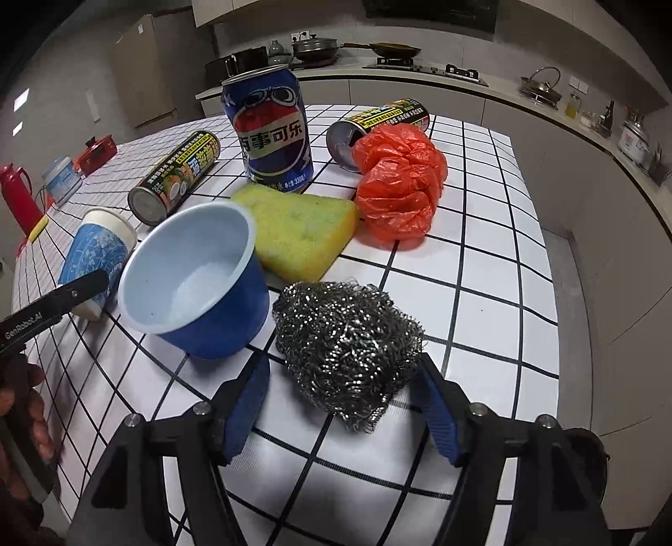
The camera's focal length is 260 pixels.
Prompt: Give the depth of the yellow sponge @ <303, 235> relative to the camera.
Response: 0.149 metres.

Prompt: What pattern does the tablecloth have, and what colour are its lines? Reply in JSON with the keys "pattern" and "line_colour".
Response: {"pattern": "grid", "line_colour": "black"}

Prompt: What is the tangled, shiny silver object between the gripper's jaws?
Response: a steel wool scrubber

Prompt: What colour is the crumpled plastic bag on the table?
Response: red-orange

